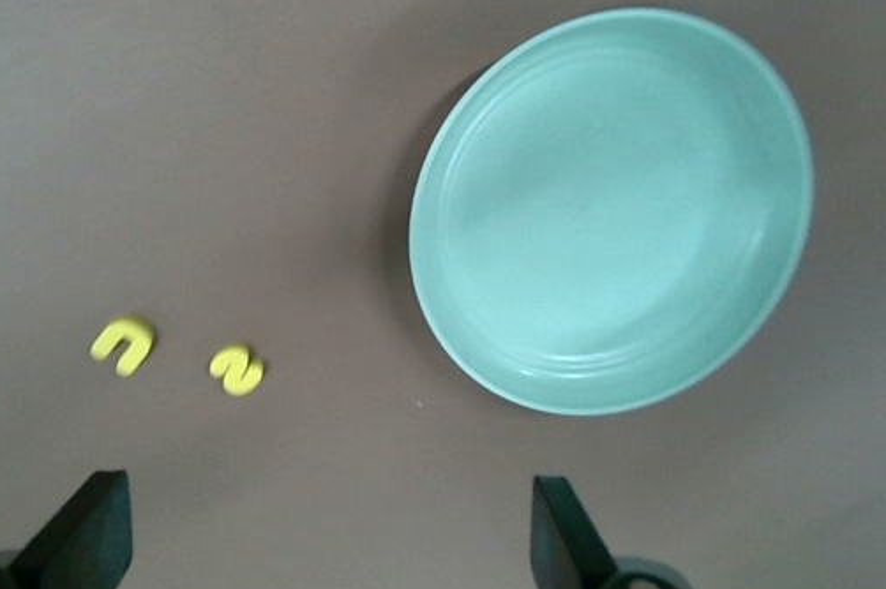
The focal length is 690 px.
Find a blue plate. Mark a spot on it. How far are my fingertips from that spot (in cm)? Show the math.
Where the fingertips would meet: pixel (337, 491), depth ≈ 16.4 cm
Blue plate: pixel (615, 196), depth ≈ 34.0 cm
Forward = object depth - fingertip depth = 34.0 - 16.4 = 17.6 cm
Right of the fingertips ≈ 12.7 cm
Down from the fingertips ≈ -8.3 cm
Total distance = sqrt(forward^2 + right^2 + down^2) = sqrt(17.6^2 + 12.7^2 + (-8.3)^2) = 23.2 cm
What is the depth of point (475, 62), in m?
0.318
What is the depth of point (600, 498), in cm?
39.8
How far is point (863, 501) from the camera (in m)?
0.421
